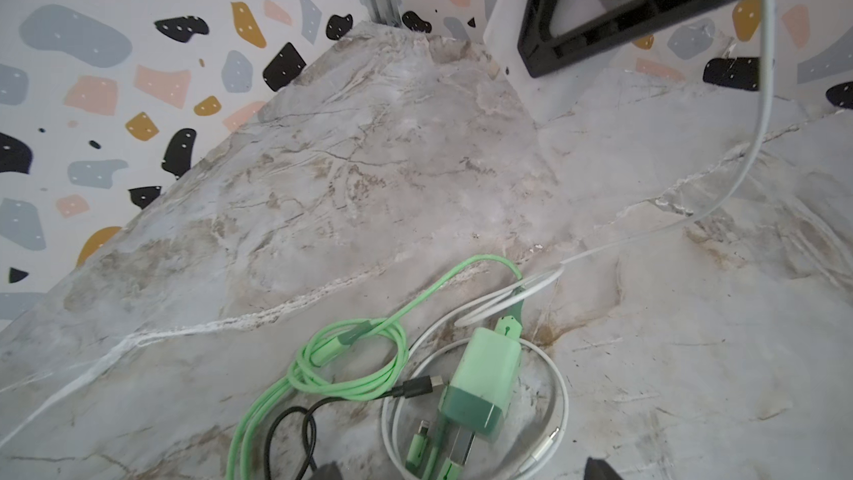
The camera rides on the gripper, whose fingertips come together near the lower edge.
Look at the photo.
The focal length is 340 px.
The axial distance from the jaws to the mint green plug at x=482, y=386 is 58 millimetres.
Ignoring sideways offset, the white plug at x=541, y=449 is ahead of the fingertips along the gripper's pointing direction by 52 millimetres.
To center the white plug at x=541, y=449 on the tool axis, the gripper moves 37 millimetres right and 54 millimetres down.
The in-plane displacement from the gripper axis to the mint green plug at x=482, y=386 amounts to 8 millimetres right and 22 millimetres down.
